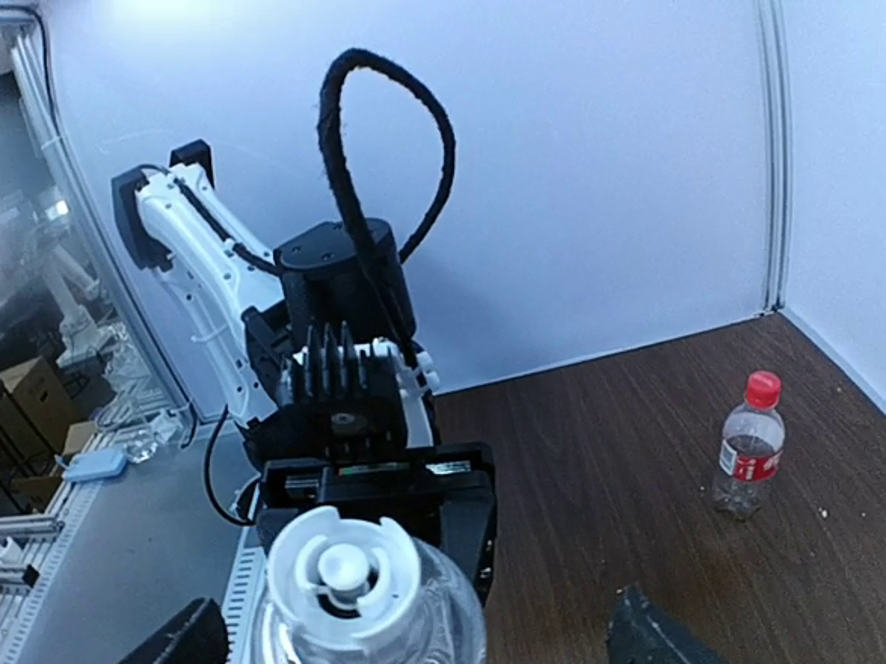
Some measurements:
If a laser pointer held at the red cap at (762,388) put its dot on the white cap at (344,574), in which direction across the image was it shining, right or left?
Answer:
left
Stitching this image onto the left end of a panorama, would the red-capped bottle at (753,433) sit nearer the stitch line than the far edge?
Answer:
yes
For an observer opposite the camera and looking at it, does the white cap at (344,574) appear to the left of the red-capped bottle at (753,433)?
Answer:
no
If the gripper's shell got scuffed by the red cap at (762,388), which side, left or right in the camera's view, would the scuff least likely be on?
Answer:
left
